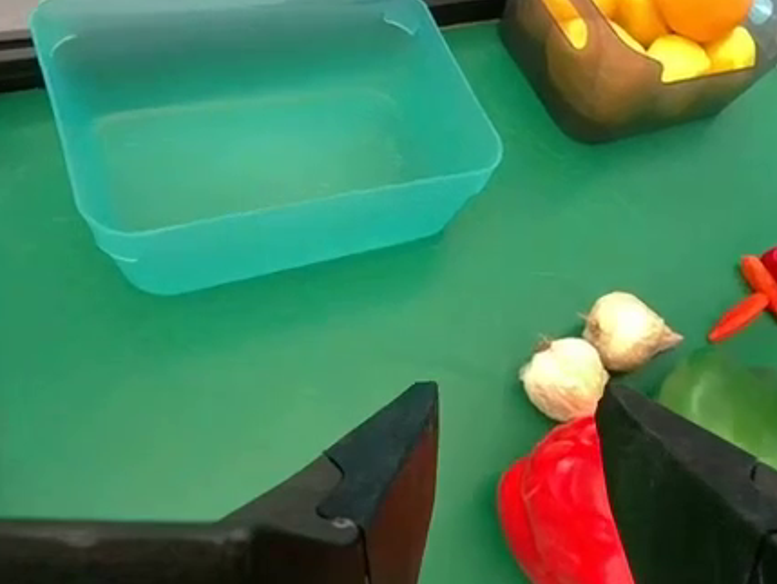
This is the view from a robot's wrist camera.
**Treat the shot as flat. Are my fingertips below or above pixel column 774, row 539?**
Above.

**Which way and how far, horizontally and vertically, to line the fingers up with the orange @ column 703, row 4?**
Right by 16.0 centimeters, up by 11.5 centimeters.

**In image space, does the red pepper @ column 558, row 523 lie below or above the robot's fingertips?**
Below.

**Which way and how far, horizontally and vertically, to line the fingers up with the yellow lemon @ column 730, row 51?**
Right by 19.2 centimeters, up by 8.8 centimeters.

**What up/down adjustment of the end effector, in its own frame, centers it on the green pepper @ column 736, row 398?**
Down by 7.3 centimeters.

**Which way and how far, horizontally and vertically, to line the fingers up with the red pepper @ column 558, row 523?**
Right by 3.1 centimeters, down by 9.6 centimeters.

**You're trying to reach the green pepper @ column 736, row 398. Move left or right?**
Right.

